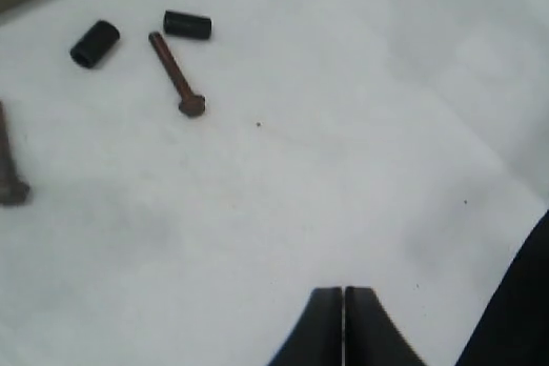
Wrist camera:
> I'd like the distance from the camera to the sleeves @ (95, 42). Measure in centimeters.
36.2cm.
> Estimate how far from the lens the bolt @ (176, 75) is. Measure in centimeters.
38.6cm.
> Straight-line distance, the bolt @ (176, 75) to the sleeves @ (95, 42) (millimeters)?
56mm.
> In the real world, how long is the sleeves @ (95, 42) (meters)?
0.036m.
